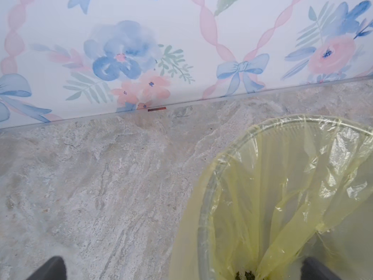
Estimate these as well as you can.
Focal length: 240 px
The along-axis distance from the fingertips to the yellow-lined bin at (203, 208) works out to 0.09 meters.
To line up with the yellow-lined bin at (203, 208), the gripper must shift right.
